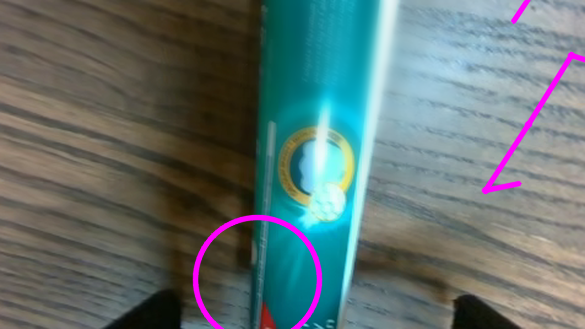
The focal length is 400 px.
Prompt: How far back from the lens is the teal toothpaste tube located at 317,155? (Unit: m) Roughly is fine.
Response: 0.07

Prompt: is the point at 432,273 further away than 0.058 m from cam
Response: Yes.

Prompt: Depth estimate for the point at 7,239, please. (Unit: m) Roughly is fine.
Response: 0.10

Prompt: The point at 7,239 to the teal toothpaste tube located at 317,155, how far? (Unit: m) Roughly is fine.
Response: 0.08

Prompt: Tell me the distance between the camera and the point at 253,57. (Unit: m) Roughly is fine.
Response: 0.09

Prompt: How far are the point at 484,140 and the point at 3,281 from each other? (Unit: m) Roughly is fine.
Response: 0.12

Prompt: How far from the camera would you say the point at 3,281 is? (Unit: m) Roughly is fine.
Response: 0.10

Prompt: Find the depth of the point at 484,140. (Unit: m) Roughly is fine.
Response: 0.09

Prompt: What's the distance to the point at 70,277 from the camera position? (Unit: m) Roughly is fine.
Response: 0.10

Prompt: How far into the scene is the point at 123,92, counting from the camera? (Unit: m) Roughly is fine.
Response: 0.09

